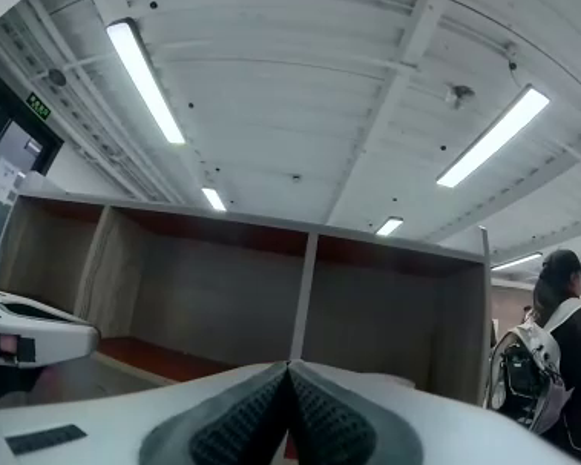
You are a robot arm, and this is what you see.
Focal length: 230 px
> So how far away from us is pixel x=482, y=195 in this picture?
I'd say 2.50 m.
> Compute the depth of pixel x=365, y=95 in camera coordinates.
Maybe 1.76 m.
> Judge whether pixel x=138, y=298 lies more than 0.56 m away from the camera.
no
